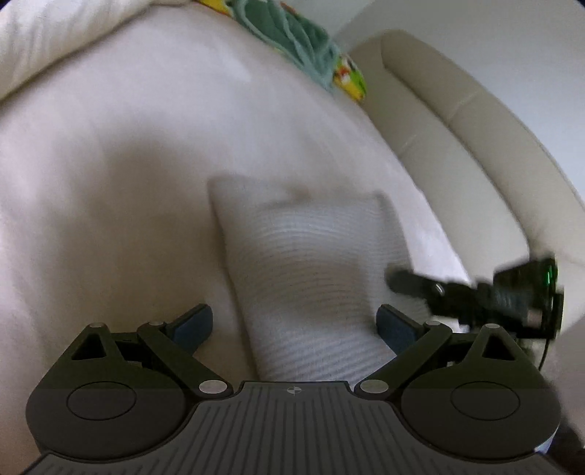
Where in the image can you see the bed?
(109, 164)

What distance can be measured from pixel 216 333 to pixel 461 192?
102.4 cm

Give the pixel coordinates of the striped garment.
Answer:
(311, 277)

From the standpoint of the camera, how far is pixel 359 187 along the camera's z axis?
18.55 inches

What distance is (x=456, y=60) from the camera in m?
1.177

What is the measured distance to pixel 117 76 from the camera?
0.201 metres

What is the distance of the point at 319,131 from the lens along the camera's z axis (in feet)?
1.657

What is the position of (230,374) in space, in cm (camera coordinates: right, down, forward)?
(-3.5, 7.2, 13.3)

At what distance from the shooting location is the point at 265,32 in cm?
77.7

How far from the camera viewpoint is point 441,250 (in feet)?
2.207

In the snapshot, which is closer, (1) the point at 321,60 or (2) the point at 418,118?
(1) the point at 321,60

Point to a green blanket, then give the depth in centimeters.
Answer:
(292, 40), 80.5 centimeters

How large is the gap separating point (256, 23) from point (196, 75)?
2.360 feet

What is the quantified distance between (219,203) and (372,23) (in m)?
2.428

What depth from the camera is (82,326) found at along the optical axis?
0.096 m

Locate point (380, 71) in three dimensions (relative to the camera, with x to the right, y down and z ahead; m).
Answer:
(0.478, -0.948, 1.264)

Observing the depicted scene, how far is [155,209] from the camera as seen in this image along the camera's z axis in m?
0.165

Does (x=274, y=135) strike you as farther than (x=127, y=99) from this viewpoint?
Yes

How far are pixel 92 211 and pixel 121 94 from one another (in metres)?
0.144

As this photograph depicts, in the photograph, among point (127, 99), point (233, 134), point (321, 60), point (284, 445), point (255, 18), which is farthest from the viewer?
point (321, 60)
